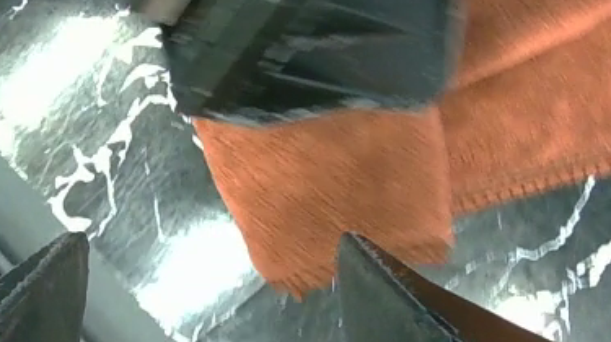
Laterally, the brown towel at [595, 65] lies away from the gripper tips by 13 cm to the right.
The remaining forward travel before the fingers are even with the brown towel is 9 cm.
